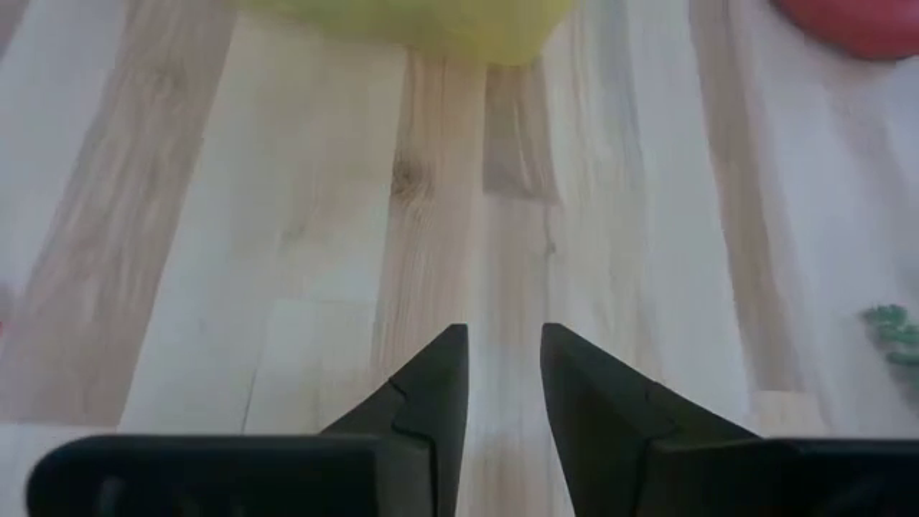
Projected onto the approach axis, the distance from the fingertips to the yellow translucent bin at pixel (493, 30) comes to 17.5 cm.
In the gripper frame, the vertical correction needed to align with the yellow translucent bin is 8.3 cm up.
